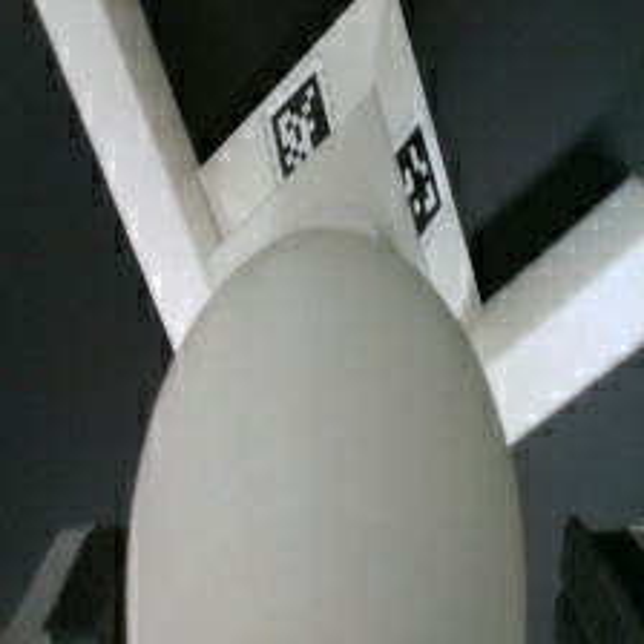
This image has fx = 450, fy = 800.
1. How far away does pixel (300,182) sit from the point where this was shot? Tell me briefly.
Maybe 125 millimetres.
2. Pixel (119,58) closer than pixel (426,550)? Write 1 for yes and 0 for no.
0
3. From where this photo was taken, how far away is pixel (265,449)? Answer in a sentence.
Pixel (265,449) sits about 61 millimetres away.
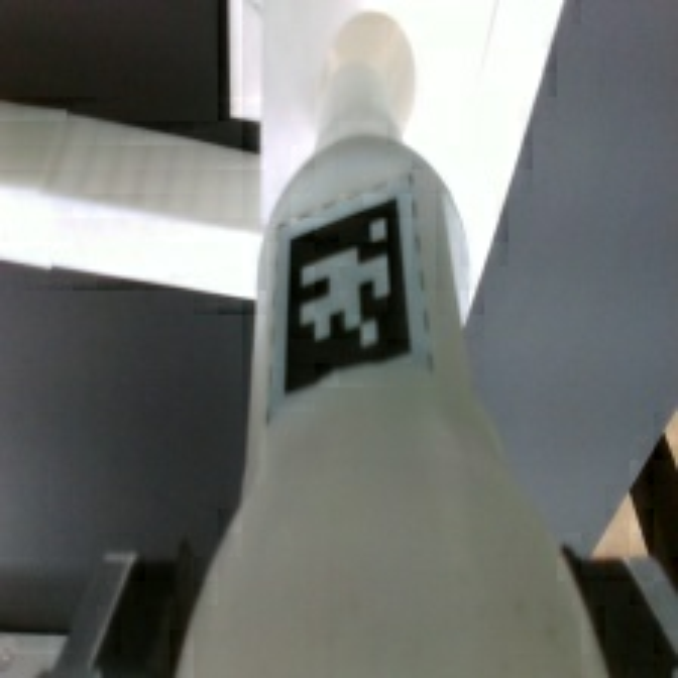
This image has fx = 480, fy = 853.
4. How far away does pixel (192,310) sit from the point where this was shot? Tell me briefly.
Maybe 241 millimetres.
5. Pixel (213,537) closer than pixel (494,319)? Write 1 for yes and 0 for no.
0
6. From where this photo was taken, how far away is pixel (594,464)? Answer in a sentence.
Pixel (594,464) sits about 312 millimetres away.
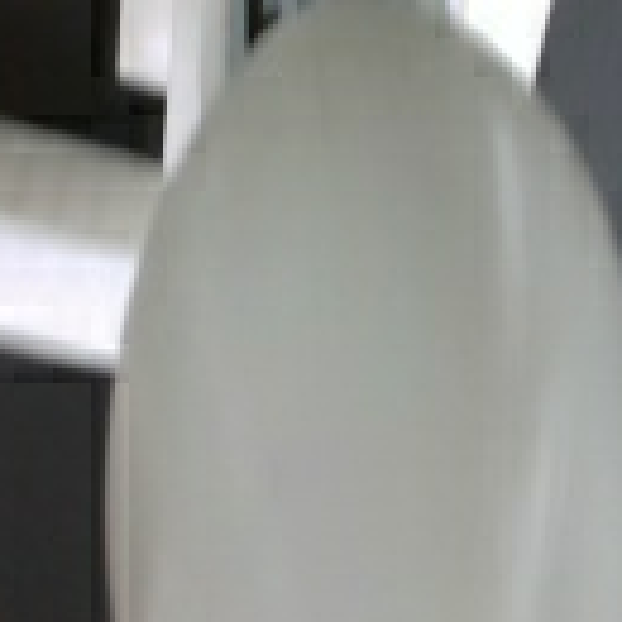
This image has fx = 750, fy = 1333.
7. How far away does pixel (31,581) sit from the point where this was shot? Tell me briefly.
Maybe 270 millimetres.
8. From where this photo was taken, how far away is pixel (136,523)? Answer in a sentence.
Pixel (136,523) sits about 81 millimetres away.
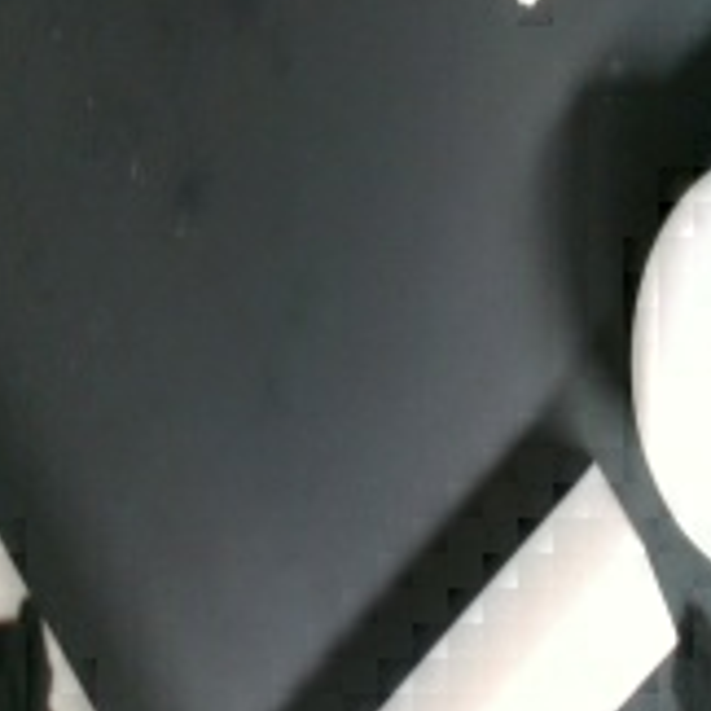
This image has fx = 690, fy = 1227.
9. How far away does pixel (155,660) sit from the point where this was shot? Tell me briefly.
Maybe 218 millimetres.
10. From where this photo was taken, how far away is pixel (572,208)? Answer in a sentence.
Pixel (572,208) sits about 204 millimetres away.
